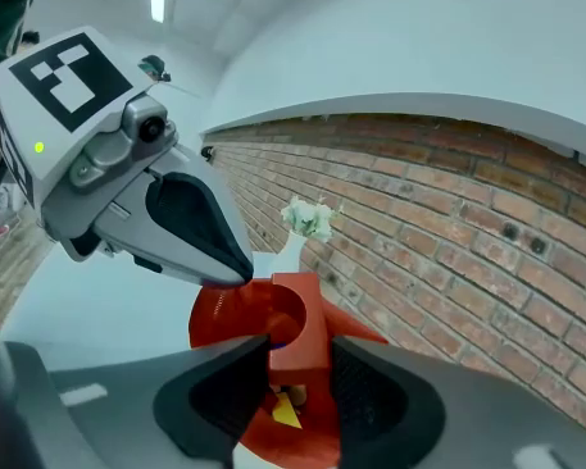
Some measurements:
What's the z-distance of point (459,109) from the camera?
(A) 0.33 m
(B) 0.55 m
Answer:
(A) 0.33 m
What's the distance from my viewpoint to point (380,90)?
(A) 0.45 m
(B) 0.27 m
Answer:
(A) 0.45 m
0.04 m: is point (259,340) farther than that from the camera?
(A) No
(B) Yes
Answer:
(B) Yes
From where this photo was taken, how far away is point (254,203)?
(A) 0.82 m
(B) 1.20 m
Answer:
(B) 1.20 m
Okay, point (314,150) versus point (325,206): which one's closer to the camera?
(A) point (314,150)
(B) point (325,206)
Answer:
(B) point (325,206)
